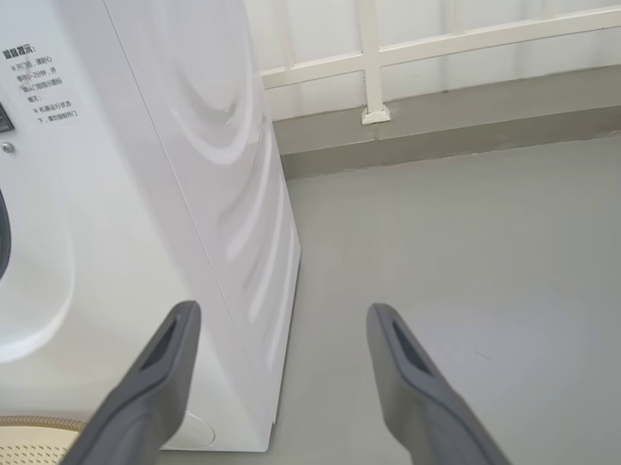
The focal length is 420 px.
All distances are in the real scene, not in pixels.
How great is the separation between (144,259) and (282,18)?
82.5cm

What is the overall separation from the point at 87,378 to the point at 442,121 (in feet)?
2.98

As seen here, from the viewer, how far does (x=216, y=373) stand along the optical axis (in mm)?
406

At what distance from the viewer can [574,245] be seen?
0.72 metres

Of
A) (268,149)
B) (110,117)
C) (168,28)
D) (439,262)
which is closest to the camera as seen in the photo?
(110,117)

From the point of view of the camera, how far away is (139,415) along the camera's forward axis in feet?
0.20

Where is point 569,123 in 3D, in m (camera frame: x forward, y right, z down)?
(0.956, 0.555, -0.233)

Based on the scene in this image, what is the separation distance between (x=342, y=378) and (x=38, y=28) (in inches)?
20.71

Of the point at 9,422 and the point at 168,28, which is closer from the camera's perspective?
the point at 168,28

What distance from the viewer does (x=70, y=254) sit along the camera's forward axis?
1.086 feet

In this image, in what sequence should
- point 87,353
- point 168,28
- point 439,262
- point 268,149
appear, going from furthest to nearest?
1. point 439,262
2. point 268,149
3. point 87,353
4. point 168,28

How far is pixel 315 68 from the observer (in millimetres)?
1006

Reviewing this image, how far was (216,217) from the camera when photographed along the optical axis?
0.41 meters

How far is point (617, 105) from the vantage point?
92.9 centimetres

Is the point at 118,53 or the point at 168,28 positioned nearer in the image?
the point at 118,53

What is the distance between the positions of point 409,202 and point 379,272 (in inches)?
8.64

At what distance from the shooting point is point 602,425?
48.1cm

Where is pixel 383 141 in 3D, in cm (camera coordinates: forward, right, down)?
(100.8, 16.9, -21.2)

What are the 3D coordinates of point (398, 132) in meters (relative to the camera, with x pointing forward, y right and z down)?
(1.025, 0.207, -0.235)

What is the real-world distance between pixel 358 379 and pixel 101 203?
1.398 ft

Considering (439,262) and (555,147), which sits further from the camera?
(555,147)

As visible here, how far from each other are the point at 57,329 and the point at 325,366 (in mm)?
364

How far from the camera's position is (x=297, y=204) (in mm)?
993
